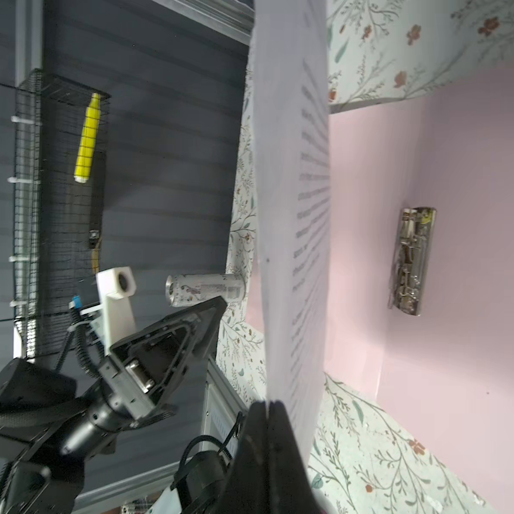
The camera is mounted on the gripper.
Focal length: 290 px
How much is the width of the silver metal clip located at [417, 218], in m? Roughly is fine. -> Approx. 0.03 metres
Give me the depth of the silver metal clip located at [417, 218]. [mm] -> Approx. 284 millimetres
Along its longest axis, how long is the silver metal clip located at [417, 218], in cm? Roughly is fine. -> Approx. 10 centimetres
